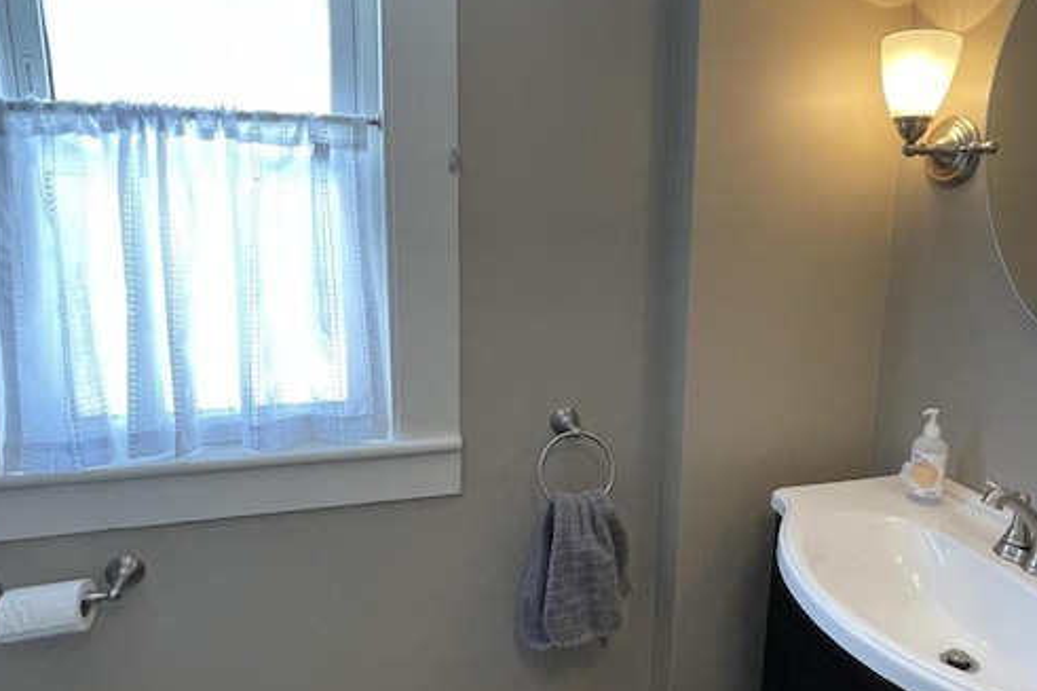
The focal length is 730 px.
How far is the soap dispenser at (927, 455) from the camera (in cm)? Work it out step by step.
Opposite edges: (934, 407), (919, 501)
Physical size: about 18.0 cm
Size in pixels = sqrt((934 - 919)^2 + (501 - 407)^2) = 95 px
Distance from the camera = focal length * physical size / size in pixels = 730 * 18.0 / 95 = 138.3 cm
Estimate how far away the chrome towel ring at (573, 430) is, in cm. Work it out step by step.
Opposite edges: (551, 415), (551, 494)
Physical size: about 16.4 cm
Size in pixels = 494 - 415 = 79 px
Distance from the camera = focal length * physical size / size in pixels = 730 * 16.4 / 79 = 151.5 cm
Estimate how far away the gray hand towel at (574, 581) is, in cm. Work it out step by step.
Opposite edges: (572, 493), (572, 651)
Physical size: about 32.2 cm
Size in pixels = 651 - 493 = 158 px
Distance from the camera = focal length * physical size / size in pixels = 730 * 32.2 / 158 = 148.8 cm
